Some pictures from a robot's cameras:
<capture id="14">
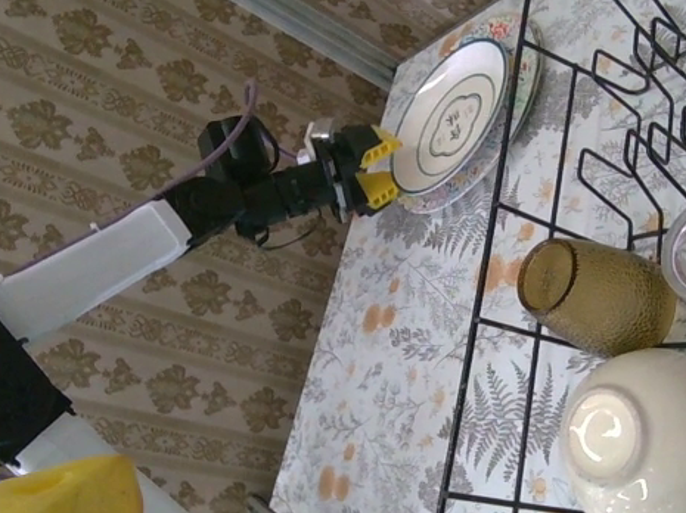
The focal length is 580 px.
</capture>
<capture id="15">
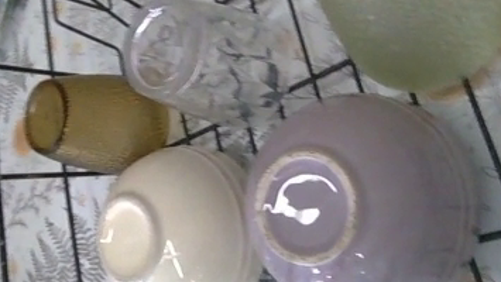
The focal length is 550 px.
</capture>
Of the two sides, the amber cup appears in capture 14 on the right.
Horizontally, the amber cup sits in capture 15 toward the left.
